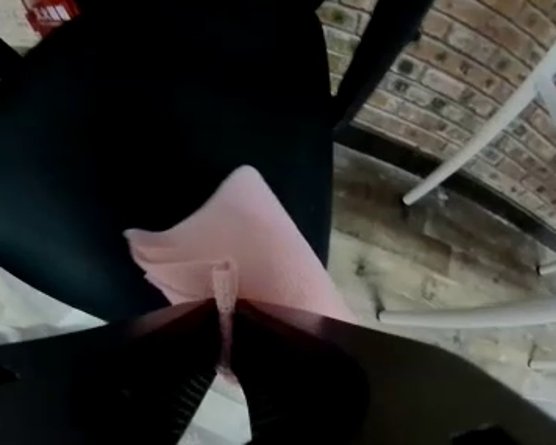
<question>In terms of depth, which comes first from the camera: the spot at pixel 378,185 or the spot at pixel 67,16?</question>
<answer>spot at pixel 67,16</answer>
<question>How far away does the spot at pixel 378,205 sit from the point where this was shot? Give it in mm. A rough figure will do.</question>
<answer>720</answer>
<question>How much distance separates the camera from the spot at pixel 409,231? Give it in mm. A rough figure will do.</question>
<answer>706</answer>
